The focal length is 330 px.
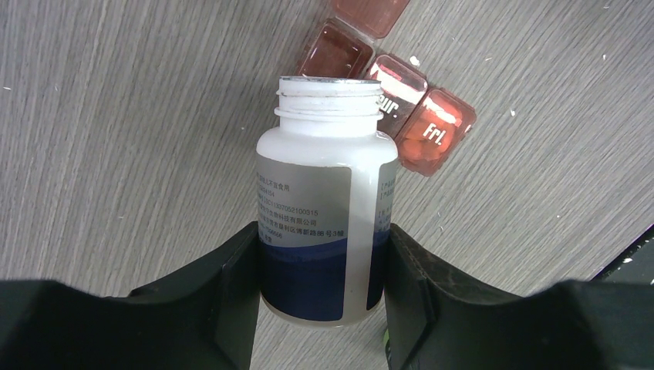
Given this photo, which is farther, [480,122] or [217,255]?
[480,122]

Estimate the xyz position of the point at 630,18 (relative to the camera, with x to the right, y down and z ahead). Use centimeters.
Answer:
(14.8, -8.2, 16.1)

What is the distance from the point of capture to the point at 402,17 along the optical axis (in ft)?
0.53

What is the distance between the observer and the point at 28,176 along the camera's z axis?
0.626 feet

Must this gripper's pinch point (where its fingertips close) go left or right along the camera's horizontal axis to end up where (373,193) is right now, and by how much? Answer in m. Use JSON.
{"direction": "right", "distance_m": 0.018}

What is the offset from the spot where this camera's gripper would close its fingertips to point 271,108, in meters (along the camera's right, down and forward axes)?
(-0.026, -0.060, 0.028)

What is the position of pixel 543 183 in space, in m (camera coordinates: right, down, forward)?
(0.129, -0.002, 0.197)

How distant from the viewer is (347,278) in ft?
0.36

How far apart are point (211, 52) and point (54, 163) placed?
11.4cm

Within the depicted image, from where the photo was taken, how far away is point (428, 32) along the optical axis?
0.535 ft

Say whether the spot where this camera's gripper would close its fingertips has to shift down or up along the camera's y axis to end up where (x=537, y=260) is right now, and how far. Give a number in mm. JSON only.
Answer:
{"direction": "down", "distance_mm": 32}

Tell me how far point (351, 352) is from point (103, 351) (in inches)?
9.36

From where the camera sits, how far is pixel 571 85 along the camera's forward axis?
17.4cm

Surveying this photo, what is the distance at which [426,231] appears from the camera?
210mm

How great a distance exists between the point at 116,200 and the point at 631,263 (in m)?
0.33

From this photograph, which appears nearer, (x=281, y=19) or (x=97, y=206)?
(x=281, y=19)

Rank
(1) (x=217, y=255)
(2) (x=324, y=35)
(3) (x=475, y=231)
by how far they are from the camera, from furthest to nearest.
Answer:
(3) (x=475, y=231) → (2) (x=324, y=35) → (1) (x=217, y=255)

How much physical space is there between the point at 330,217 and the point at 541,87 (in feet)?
0.48

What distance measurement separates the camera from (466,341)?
0.184ft

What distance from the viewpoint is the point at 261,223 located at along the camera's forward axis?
0.12 meters

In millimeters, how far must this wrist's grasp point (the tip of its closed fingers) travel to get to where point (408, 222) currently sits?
79

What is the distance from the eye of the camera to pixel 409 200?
0.20 m

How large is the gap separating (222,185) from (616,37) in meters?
0.22

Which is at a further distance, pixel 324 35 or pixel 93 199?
pixel 93 199

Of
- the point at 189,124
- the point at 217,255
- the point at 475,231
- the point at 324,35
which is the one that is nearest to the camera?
the point at 217,255

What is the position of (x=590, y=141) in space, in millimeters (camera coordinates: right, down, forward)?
(149, -25, 187)

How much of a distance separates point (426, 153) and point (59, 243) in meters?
0.23
